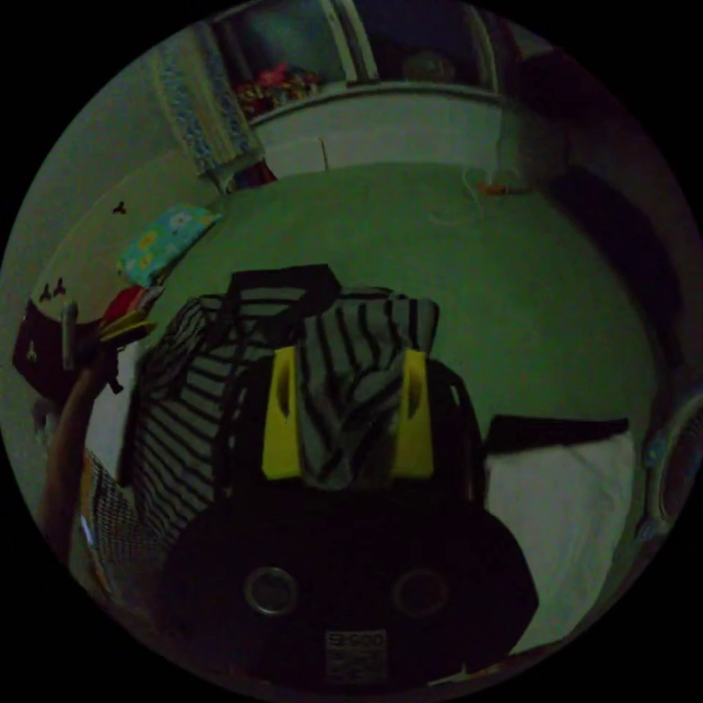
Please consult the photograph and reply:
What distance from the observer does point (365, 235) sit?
18.81 inches

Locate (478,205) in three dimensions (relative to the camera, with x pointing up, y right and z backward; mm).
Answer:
(464, 401, -488)

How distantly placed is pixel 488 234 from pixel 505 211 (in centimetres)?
21.1

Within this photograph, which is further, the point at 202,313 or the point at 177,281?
the point at 177,281

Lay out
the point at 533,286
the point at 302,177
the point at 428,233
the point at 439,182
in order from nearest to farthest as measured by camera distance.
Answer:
the point at 533,286 < the point at 428,233 < the point at 439,182 < the point at 302,177

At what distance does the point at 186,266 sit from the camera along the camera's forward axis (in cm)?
69.0

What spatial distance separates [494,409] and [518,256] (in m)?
0.377

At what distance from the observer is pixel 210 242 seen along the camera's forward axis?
0.731 meters

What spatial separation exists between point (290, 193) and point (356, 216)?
0.524 metres

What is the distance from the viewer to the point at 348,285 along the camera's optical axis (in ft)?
1.295

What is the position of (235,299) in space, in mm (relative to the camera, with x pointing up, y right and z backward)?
(113, -252, -401)

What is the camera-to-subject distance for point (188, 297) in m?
0.543

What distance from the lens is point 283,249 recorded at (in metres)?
0.524

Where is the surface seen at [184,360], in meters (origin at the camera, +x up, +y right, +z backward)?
(-0.018, -0.360, -0.362)

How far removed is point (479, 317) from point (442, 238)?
0.238 m

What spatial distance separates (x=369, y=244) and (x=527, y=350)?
0.395 meters

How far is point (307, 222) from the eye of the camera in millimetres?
579

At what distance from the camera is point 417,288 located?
360 millimetres

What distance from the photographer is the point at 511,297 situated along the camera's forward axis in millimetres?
310

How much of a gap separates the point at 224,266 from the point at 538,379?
2.744 feet

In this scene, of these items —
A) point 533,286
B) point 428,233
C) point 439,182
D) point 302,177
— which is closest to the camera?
point 533,286

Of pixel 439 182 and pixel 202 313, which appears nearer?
pixel 202 313
